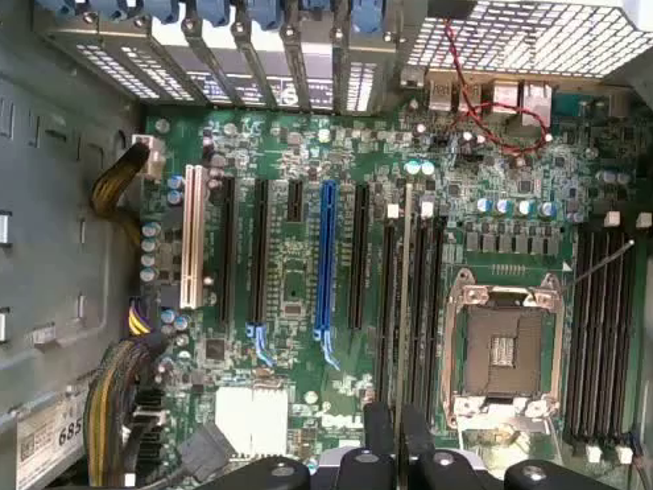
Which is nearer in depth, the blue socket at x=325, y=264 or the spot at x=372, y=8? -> That would be the spot at x=372, y=8.
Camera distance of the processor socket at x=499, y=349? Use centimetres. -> 32.1 centimetres, roughly.
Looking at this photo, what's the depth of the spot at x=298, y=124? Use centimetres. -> It's roughly 32.6 centimetres from the lens.
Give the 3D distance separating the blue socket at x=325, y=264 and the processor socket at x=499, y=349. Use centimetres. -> It comes to 12.3 centimetres.
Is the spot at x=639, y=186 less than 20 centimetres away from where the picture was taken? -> No
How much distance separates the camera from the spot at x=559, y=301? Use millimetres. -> 322 millimetres from the camera.
